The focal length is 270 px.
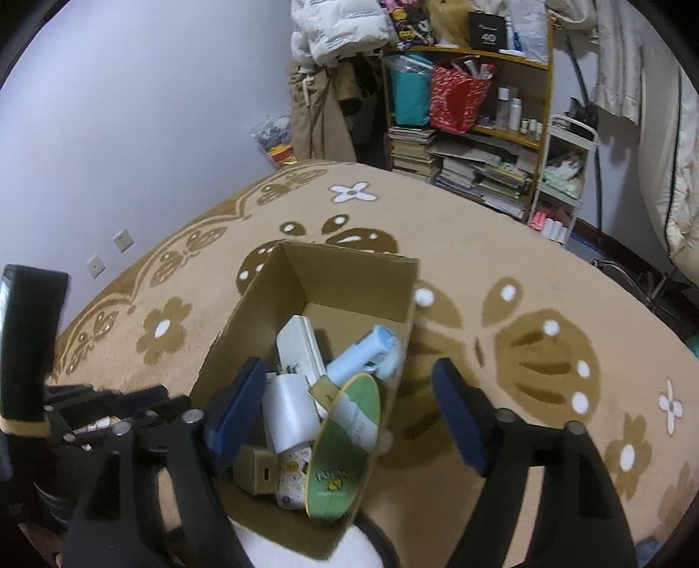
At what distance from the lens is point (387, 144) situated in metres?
1.106

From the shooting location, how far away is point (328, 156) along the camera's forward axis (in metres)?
1.203

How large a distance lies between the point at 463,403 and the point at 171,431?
97 mm

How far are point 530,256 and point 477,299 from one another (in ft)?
0.474

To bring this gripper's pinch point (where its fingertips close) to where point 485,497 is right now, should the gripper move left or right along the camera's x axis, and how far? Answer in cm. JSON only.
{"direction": "right", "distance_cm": 3.1}

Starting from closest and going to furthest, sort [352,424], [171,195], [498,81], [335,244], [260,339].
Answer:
[352,424] → [260,339] → [335,244] → [498,81] → [171,195]

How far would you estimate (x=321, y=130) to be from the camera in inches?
43.62

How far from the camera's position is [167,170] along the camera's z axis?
95.2cm

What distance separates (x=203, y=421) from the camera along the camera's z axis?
71 millimetres

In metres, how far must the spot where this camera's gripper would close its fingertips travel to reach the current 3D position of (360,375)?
0.078

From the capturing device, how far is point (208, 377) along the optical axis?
0.622 feet

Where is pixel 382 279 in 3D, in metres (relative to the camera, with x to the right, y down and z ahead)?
(0.033, -0.010, 0.259)

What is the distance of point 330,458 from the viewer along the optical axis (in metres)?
0.178

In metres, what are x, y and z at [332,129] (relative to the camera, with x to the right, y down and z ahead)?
(-0.072, -0.747, 1.098)

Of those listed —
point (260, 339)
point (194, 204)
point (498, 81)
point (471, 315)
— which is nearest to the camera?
point (260, 339)

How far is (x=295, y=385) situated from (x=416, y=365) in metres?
0.134

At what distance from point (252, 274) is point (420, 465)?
33.4 centimetres

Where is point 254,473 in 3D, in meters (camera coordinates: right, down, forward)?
(-0.079, 0.155, 0.179)

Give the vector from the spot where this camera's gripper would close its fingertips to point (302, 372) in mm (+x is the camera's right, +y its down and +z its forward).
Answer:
(-43, 39, 109)

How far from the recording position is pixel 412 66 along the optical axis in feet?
2.420

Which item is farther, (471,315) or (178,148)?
(178,148)

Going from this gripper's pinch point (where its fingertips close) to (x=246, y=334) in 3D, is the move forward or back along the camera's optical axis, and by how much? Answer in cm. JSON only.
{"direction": "forward", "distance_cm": 10.6}

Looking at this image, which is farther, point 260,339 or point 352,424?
point 260,339

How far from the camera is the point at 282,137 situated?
115.2cm

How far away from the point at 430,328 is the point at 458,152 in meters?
0.971

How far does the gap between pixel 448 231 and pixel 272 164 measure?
3.971ft

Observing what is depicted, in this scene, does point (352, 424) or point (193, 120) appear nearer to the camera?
point (352, 424)
